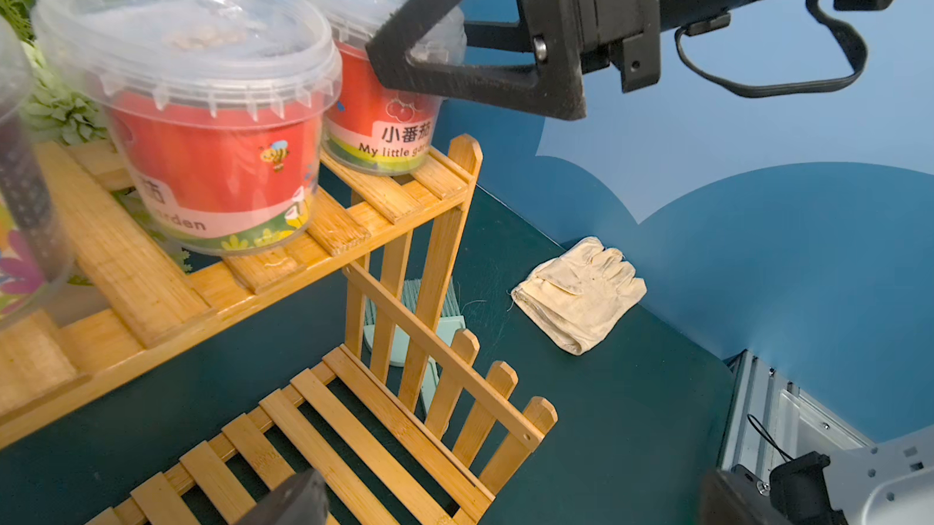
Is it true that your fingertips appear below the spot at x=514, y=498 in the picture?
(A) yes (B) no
B
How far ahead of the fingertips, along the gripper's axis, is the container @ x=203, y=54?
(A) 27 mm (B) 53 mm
B
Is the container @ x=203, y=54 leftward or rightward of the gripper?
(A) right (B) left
B
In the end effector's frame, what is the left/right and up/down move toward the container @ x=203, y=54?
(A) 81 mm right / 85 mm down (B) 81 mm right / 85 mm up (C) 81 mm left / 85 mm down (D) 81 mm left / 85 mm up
D
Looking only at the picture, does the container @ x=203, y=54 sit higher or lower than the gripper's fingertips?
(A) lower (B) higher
B
